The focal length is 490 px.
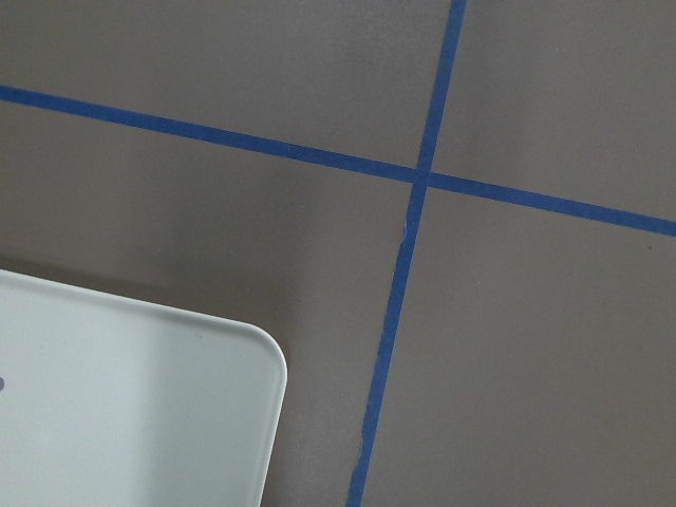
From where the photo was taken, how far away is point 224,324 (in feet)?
1.086

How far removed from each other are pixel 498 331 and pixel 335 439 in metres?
0.136

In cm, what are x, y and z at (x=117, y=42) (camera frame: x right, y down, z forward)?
(-15.1, -14.3, 33.3)

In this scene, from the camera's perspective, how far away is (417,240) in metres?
0.336

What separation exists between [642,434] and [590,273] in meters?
0.120

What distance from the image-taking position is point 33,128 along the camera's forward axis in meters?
0.333

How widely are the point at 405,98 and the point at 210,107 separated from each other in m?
0.133

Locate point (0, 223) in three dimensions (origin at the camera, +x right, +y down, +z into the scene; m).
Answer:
(-0.232, -0.019, 0.334)

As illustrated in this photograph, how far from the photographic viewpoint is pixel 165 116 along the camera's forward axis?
334mm

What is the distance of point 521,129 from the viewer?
33.5cm

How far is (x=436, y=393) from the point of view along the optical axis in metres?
0.338

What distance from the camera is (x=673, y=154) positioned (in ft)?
1.104

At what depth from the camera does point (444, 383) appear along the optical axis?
338mm

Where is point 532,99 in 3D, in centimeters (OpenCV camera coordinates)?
(13.4, -10.5, 33.5)

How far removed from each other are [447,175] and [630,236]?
13.4 cm

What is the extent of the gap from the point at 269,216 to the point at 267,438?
15.3cm

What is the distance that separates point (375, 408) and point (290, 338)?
0.249 feet

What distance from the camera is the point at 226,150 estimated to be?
334 mm
